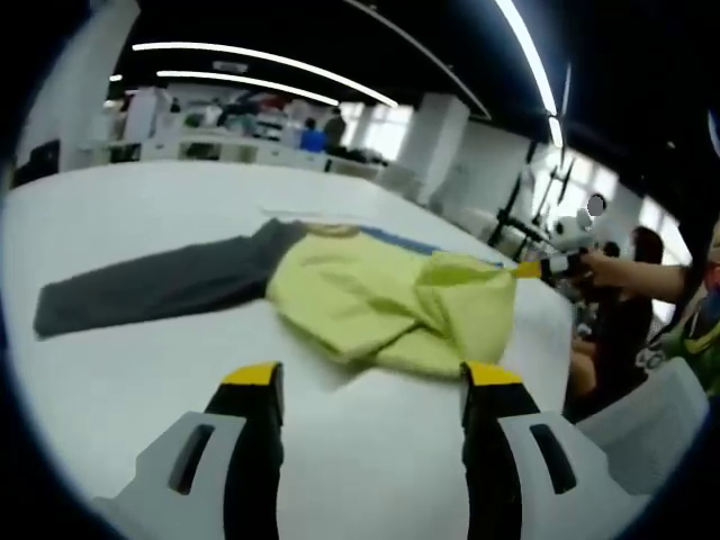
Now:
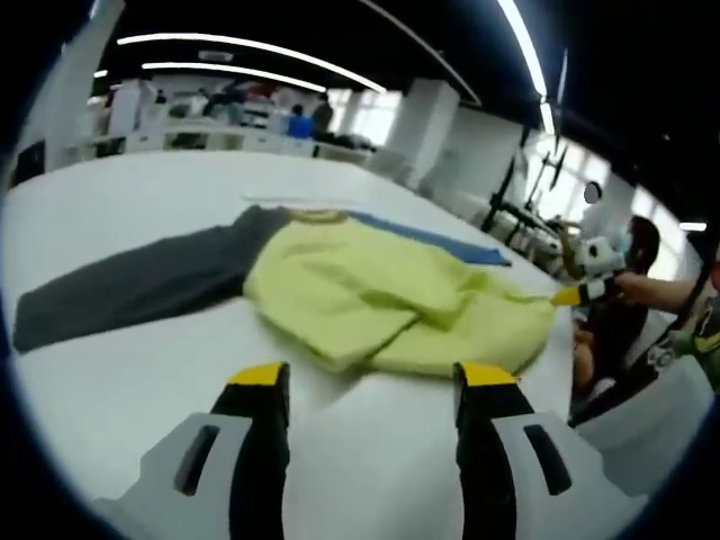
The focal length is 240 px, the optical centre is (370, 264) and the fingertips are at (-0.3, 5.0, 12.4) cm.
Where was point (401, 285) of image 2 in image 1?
[405, 293]
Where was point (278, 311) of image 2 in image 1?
[296, 312]
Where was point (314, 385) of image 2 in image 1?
[324, 379]
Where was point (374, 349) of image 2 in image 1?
[377, 347]
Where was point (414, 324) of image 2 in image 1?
[415, 328]
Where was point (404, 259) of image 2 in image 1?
[410, 271]
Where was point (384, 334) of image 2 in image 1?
[387, 336]
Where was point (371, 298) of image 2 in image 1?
[378, 305]
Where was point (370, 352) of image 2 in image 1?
[374, 350]
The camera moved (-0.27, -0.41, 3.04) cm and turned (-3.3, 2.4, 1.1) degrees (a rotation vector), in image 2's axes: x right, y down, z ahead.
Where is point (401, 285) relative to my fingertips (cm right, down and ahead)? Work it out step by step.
Match in image 1: (405, 293)
Lens distortion: small
With the camera's turn undone = (405, 293) rotated by (3.3, -2.4, -1.1) degrees = (395, 278)
Disparity in y = 278 - 285 = -7 px, too small to triangulate
Depth by eye ≈ 28.2 cm
Right of the camera = (x - centre x) × depth / focal length = (401 - 370) × 28.2 / 240 = 3.6 cm
Down from the camera = (y - centre y) × depth / focal length = (285 - 264) × 28.2 / 240 = 2.5 cm
Offset = (right, down, depth) - fingertips = (3.6, 2.5, 28.2) - (-0.3, 5.0, 12.4) = (3.9, -2.5, 15.8) cm
Between the fingers? no
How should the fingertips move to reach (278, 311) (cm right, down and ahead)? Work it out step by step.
Match in image 1: (296, 312)
Lens distortion: small
With the camera's turn undone = (296, 312) rotated by (3.3, -2.4, -1.1) degrees = (286, 300)
Disparity in y = 300 - 311 = -11 px
Pixels from centre = 300 - 264 = 36 px
Depth = (focal length × move down - pixels from centre × move ahead) / disparity = (240 × (-0.41) - 36 × 3.04) / (-11) = (-98.4 - 109.44) / (-11) = -207.84 / (-11) = 18.9 cm
Right of the camera ≈ -7.7 cm
Down from the camera ≈ 3.9 cm
Offset = (right, down, depth) - fingertips = (-7.7, 3.9, 18.9) - (-0.3, 5.0, 12.4) = (-7.4, -1.1, 6.5) cm
Between the fingers? no
